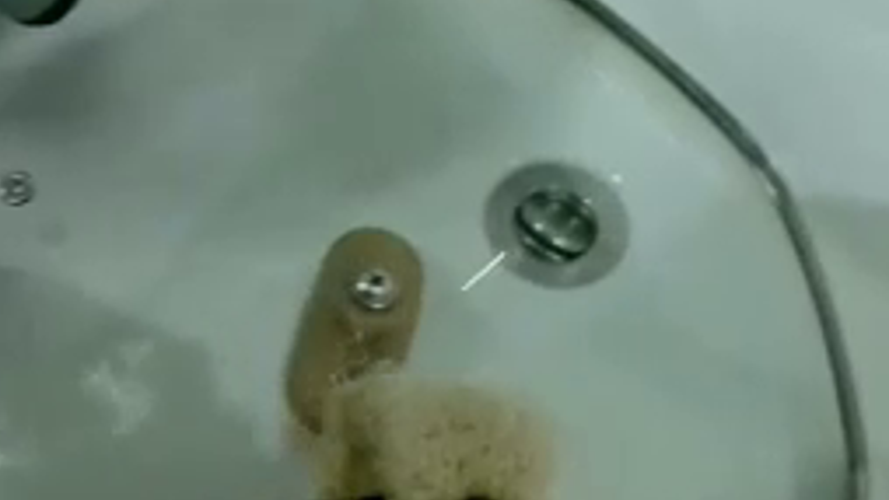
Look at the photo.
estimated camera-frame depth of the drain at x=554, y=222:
0.22 m
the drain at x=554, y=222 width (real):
0.06 m
